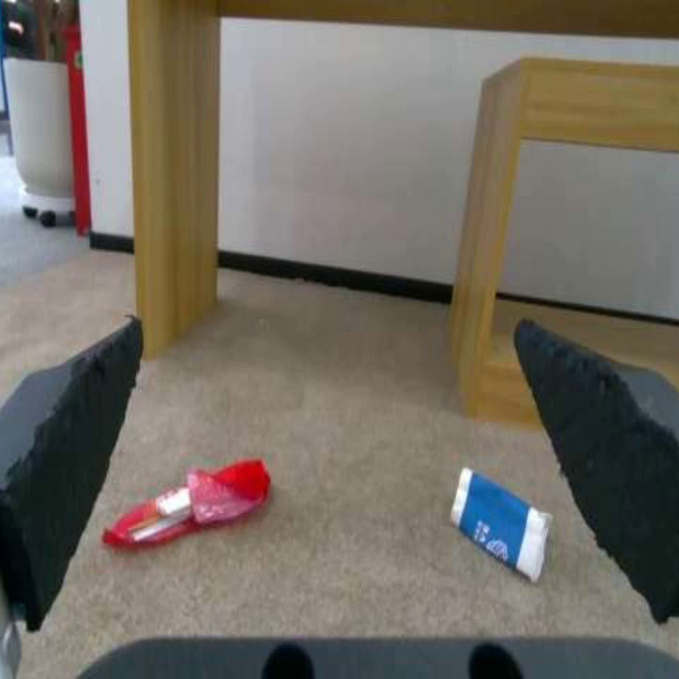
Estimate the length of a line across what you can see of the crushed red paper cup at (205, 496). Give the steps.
Real size ≈ 21.5 cm
Endpoints: (105, 530), (269, 476)
Size in the image = √((269 − 105)² + (530 − 476)²) = 173 px
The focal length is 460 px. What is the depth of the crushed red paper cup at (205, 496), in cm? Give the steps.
Depth = focal length × real size / size in the image = 460 × 21.5 / 173 = 57.2 cm
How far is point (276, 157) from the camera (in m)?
1.494
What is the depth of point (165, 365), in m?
0.973
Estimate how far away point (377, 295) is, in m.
1.465
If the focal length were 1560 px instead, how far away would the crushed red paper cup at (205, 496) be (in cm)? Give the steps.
Depth = focal length × real size / size in the image = 1560 × 21.5 / 173 = 193.9 cm
